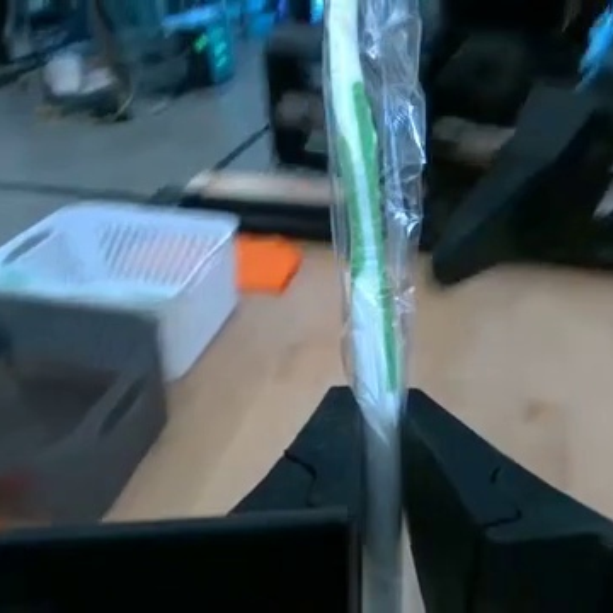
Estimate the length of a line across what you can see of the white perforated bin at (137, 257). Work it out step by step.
Physical span ≈ 20.6 cm
Edges: (37, 224), (231, 311)
Apparent span = √((231 − 37)² + (311 − 224)²) = 213 px
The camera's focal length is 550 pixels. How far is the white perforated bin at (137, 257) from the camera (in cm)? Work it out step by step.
Distance from the camera = focal length × physical span / apparent span = 550 × 20.6 / 213 = 53.2 cm
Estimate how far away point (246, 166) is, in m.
3.193
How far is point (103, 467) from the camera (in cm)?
34.1
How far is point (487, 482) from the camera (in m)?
0.068
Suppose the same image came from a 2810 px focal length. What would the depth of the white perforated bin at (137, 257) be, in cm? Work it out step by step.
Distance from the camera = focal length × physical span / apparent span = 2810 × 20.6 / 213 = 271.8 cm
